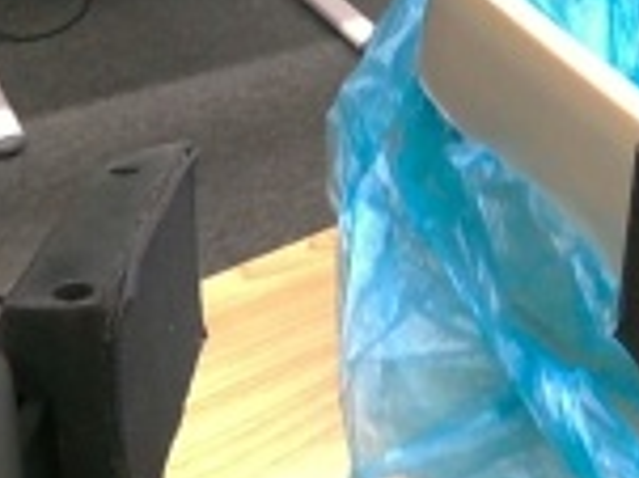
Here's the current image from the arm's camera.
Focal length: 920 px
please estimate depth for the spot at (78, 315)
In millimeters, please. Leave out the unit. 72
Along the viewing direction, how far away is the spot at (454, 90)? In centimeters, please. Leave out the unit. 19.5
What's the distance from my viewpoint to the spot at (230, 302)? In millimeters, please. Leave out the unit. 525
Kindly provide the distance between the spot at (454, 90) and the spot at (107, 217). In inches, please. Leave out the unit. 4.8
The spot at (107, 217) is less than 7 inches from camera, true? Yes.
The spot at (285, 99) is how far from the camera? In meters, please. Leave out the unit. 1.731
